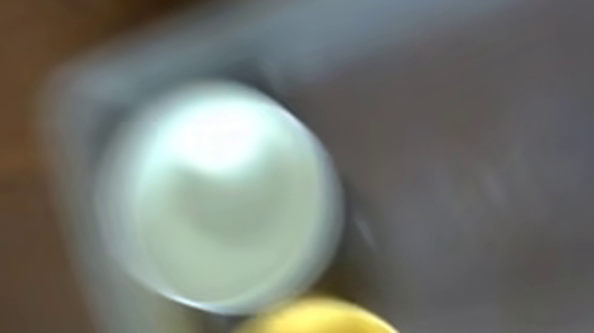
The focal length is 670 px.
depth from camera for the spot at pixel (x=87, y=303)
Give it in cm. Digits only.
31.7

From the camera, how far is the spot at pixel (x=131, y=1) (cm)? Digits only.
31.9

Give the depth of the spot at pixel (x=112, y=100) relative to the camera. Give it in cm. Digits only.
31.8

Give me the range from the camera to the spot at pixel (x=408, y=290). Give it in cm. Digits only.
32.3

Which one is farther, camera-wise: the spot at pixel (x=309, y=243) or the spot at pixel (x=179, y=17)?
spot at pixel (x=179, y=17)

